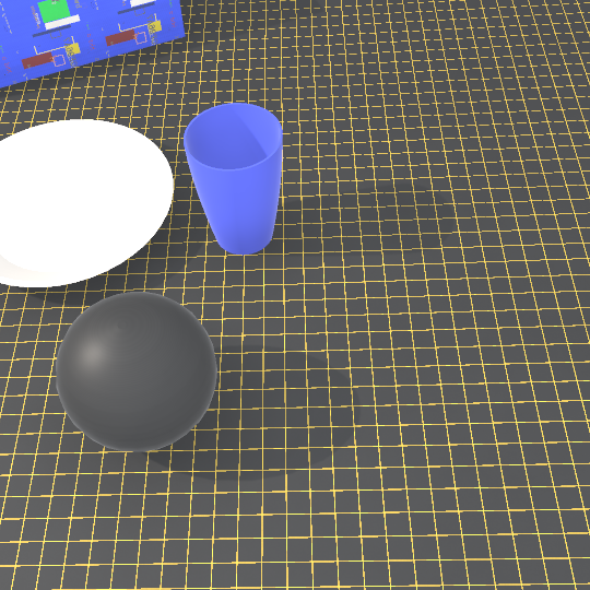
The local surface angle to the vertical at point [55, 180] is 90 deg.
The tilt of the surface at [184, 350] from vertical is 42 deg.
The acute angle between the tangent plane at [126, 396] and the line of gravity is 40 deg.
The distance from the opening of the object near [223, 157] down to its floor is 70 millimetres.
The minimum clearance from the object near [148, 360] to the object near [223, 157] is 64 millimetres.
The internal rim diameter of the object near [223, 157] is 48 millimetres.
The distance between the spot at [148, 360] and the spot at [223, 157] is 155 millimetres.
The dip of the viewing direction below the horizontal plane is 53 deg.
